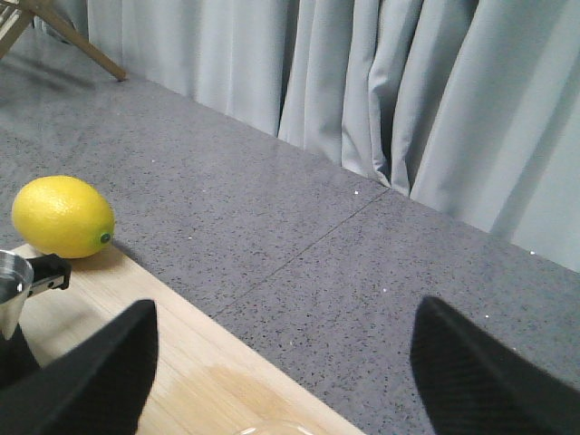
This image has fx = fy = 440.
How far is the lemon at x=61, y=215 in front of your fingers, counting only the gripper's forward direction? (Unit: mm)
About 219 mm
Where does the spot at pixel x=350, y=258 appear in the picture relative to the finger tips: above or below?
Above
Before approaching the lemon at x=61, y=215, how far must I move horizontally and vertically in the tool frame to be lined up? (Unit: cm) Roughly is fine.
Left 17 cm, down 5 cm
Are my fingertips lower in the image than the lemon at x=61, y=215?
Yes
